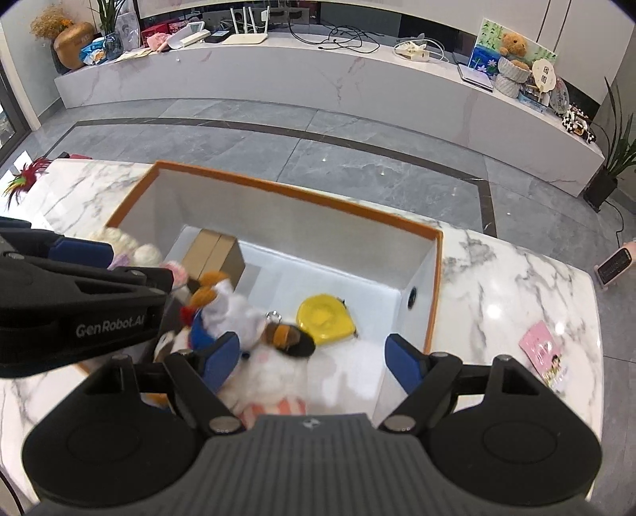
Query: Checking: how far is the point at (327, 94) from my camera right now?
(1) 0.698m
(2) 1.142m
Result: (2) 1.142m
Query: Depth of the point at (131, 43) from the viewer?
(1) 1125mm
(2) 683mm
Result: (1) 1125mm
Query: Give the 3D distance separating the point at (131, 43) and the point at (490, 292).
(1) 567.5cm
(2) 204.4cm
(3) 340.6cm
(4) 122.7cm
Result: (2) 204.4cm
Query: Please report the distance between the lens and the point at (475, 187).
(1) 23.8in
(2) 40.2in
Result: (2) 40.2in
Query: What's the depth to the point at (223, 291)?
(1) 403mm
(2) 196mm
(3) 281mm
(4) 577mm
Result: (2) 196mm
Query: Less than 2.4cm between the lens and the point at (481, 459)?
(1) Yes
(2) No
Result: (2) No
